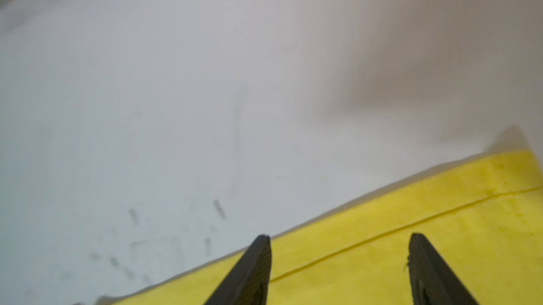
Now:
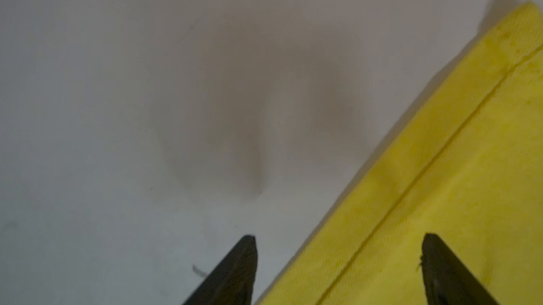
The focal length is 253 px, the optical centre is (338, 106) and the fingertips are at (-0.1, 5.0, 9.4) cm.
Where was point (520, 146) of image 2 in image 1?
[480, 259]
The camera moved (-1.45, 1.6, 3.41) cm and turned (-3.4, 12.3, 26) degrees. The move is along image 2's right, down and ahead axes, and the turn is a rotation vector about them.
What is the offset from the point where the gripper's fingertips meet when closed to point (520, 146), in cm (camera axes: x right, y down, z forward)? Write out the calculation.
In image 1: (480, 259)
Lens distortion: small
Corrected for the turn = (480, 259) rotated by (3.4, -12.3, -26) degrees = (455, 169)
Disparity in x = 455 - 520 = -65 px
Pixels from centre = 455 - 338 = 117 px
Depth = (focal length · move right - pixels from centre · move ahead) / disparity = (253 · (-1.45) - 117 · 3.41) / (-65) = (-366.85 - 398.97) / (-65) = -765.82 / (-65) = 11.8 cm
Right of the camera ≈ 8.5 cm
Down from the camera ≈ 1.7 cm
From the fingertips = (right, down, depth) - fingertips = (8.5, 1.7, 11.8) - (-0.1, 5.0, 9.4) = (8.6, -3.3, 2.4) cm
Is that point where the fingertips would close? no
